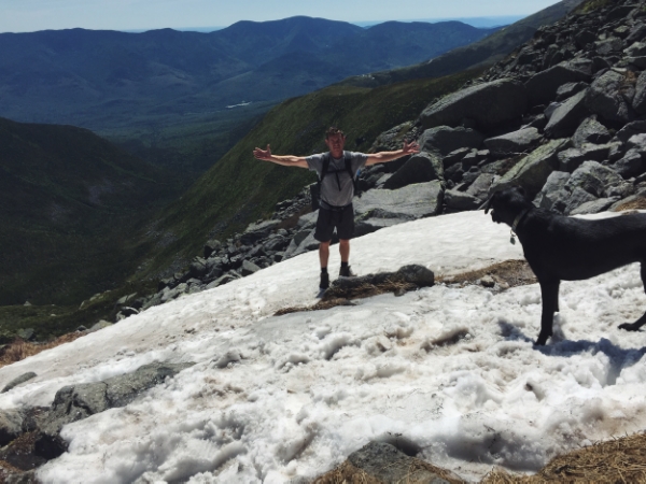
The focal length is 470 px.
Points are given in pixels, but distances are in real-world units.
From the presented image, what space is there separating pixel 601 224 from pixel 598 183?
10718mm

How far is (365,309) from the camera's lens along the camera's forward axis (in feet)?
36.4

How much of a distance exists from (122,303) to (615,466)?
135ft

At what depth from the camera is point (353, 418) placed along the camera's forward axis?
695 centimetres

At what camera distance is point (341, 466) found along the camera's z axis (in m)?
6.10

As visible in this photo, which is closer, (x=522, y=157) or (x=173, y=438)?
(x=173, y=438)

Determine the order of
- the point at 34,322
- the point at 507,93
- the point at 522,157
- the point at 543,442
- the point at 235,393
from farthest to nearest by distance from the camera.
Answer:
the point at 34,322
the point at 507,93
the point at 522,157
the point at 235,393
the point at 543,442

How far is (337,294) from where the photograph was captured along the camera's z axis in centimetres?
1347

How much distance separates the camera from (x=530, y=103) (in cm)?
2955

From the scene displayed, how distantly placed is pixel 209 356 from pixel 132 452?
347 cm

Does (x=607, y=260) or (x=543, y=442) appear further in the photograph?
(x=607, y=260)

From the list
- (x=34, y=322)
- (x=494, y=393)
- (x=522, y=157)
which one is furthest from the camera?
(x=34, y=322)

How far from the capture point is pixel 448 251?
597 inches

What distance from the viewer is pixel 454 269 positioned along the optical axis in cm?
1359

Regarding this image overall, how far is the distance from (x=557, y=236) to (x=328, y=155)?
6454mm

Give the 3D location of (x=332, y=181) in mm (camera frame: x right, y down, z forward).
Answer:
(252, -1672, 12969)

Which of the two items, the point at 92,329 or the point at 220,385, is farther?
the point at 92,329

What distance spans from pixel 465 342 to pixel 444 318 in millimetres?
1029

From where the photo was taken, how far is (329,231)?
45.6 feet

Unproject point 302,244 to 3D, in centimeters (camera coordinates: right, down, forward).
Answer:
(-113, 14, 2530)

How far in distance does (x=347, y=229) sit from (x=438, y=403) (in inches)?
299

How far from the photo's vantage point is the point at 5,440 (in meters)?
9.20

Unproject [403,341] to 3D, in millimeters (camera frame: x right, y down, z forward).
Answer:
(1582, 1964, 9305)
